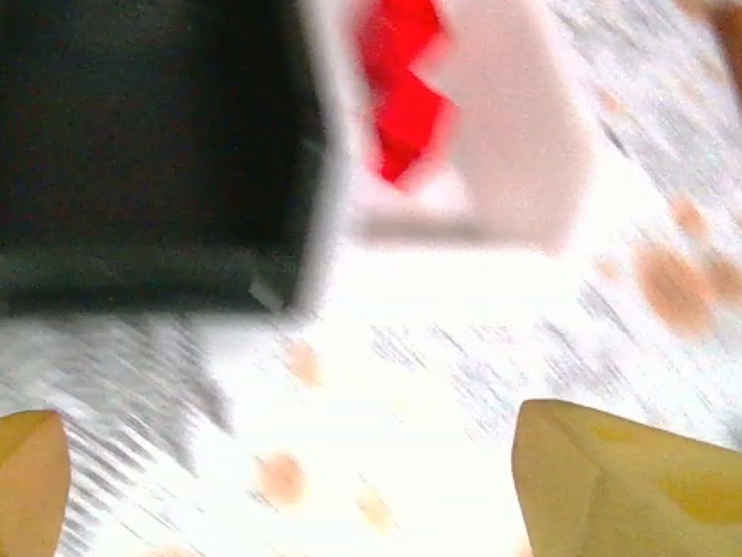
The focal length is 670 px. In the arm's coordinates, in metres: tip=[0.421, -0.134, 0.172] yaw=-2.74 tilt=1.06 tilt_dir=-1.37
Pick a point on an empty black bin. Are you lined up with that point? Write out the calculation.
Empty black bin: at (137, 76)
Spot straight below the gripper: (137, 542)
Error right in the image ≈ -0.021 m
Error up in the image ≈ 0.186 m
Image right, in the arm's axes = (cos(yaw), sin(yaw)) = (cos(-2.74), sin(-2.74)) = (-0.920, -0.391)
Image up, in the arm's axes = (-sin(yaw), cos(yaw)) = (0.391, -0.920)
Move = error right × image right + error up × image up = -0.021 × (-0.920, -0.391) + 0.186 × (0.391, -0.920) = (0.092, -0.163) m
New position = tip + move = (0.421, -0.134) + (0.092, -0.163) = (0.513, -0.297) m
Length of the move = √(0.092² + (-0.163)²) = 0.187 m
Lined up (within 0.02 m)? 0.187 ≥ 0.02, so no
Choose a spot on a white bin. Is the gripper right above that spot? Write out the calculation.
White bin: at (529, 128)
Spot straight below the gripper: (137, 542)
Error right in the image ≈ 0.147 m
Error up in the image ≈ 0.161 m
Image right, in the arm's axes = (cos(yaw), sin(yaw)) = (cos(-2.74), sin(-2.74)) = (-0.920, -0.391)
Image up, in the arm's axes = (-sin(yaw), cos(yaw)) = (0.391, -0.920)
Move = error right × image right + error up × image up = 0.147 × (-0.920, -0.391) + 0.161 × (0.391, -0.920) = (-0.072, -0.206) m
New position = tip + move = (0.421, -0.134) + (-0.072, -0.206) = (0.349, -0.340) m
Length of the move = √((-0.072)² + (-0.206)²) = 0.218 m
Lined up (within 0.02 m)? 0.218 ≥ 0.02, so no
